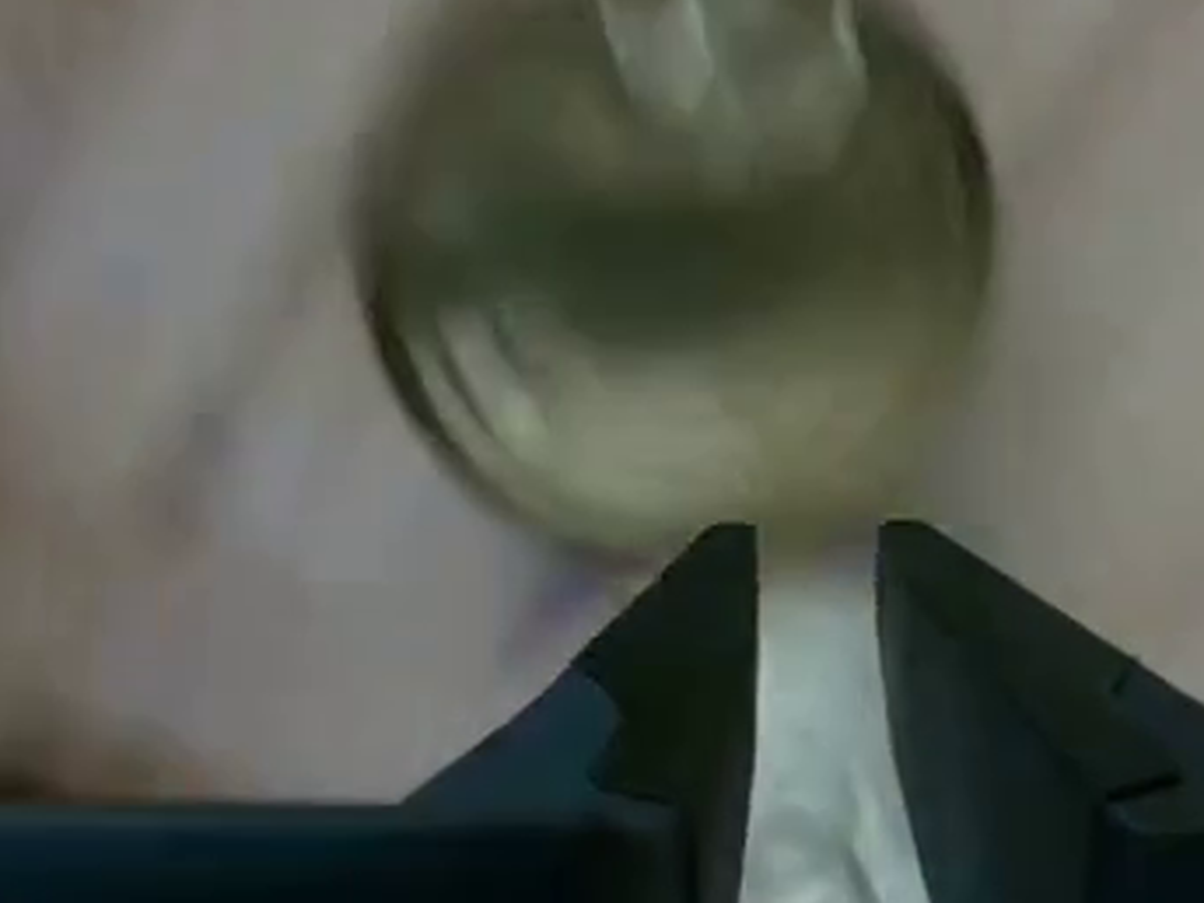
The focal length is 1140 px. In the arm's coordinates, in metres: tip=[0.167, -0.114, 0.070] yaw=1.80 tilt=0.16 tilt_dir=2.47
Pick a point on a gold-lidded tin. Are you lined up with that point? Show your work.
Gold-lidded tin: pixel (673, 208)
Where the gripper would land: (729, 387)
Offset right in the picture ≈ -0.009 m
Offset up in the picture ≈ 0.029 m
Picture right, in the arm's axes = (cos(yaw), sin(yaw)) = (cos(1.80), sin(1.80)) = (-0.227, 0.974)
Picture up, in the arm's axes = (-sin(yaw), cos(yaw)) = (-0.974, -0.227)
Move = offset right · picture right + offset up · picture up = -0.009 · (-0.227, 0.974) + 0.029 · (-0.974, -0.227) = (-0.026, -0.015) m
New position = tip + move = (0.167, -0.114) + (-0.026, -0.015) = (0.141, -0.129) m
Distance to move = √((-0.026)² + (-0.015)²) = 0.030 m
Lined up (within 0.02 m)? 0.030 ≥ 0.02, so no
